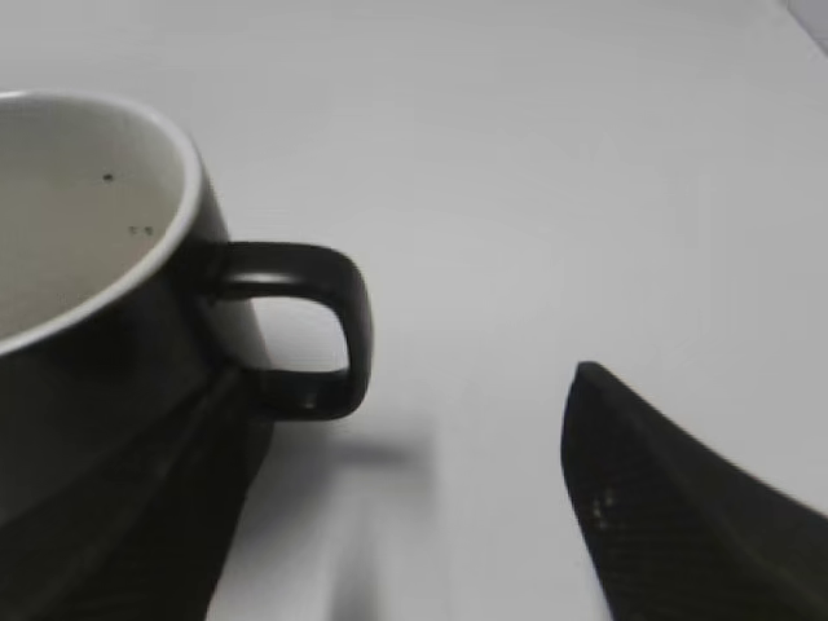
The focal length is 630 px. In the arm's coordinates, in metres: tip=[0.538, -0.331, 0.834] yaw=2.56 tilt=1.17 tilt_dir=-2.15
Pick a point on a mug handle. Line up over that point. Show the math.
Mug handle: pixel (254, 268)
Spot straight below the gripper: (407, 542)
Offset right in the picture ~ -0.030 m
Offset up in the picture ~ 0.024 m
Picture right, in the arm's axes = (cos(yaw), sin(yaw)) = (cos(2.56), sin(2.56)) = (-0.836, 0.549)
Picture up, in the arm's axes = (-sin(yaw), cos(yaw)) = (-0.549, -0.836)
Move = offset right * picture right + offset up * picture up = -0.030 * (-0.836, 0.549) + 0.024 * (-0.549, -0.836) = (0.012, -0.037) m
New position = tip + move = (0.538, -0.331) + (0.012, -0.037) = (0.550, -0.368) m
Distance to move = sqrt(0.012**2 + (-0.037)**2) = 0.039 m
Lined up before moving (within 0.02 m)? 0.039 >= 0.02, so no
